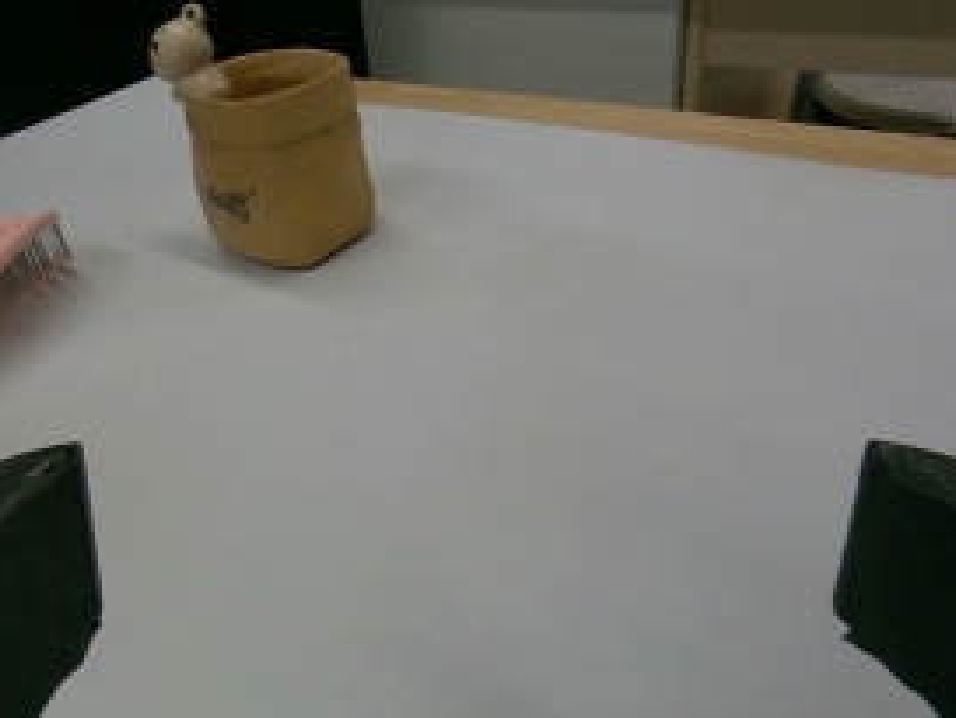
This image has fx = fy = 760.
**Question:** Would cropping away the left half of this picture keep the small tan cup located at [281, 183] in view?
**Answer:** No.

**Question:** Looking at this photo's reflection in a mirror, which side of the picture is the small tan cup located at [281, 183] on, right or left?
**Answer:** Right.

